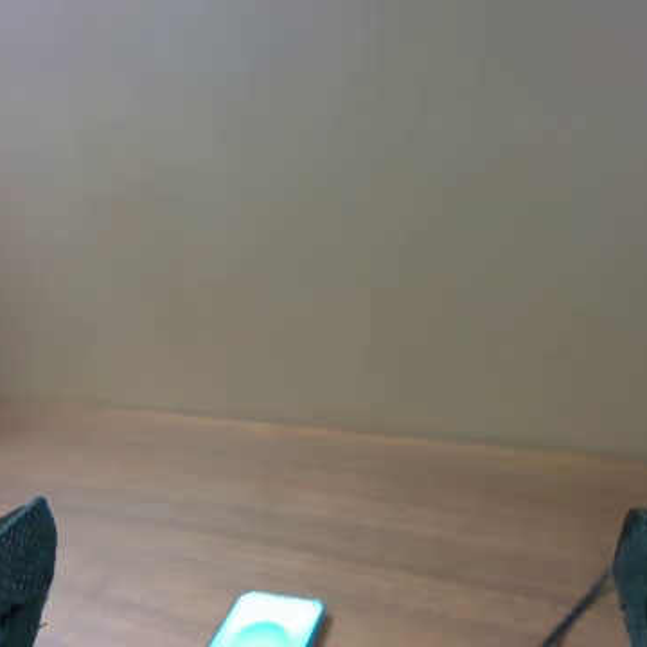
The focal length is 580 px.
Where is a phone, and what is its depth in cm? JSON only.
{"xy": [272, 620], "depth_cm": 41.2}
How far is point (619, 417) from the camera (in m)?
0.599
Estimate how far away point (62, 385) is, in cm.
89.6
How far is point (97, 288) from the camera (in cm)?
81.1
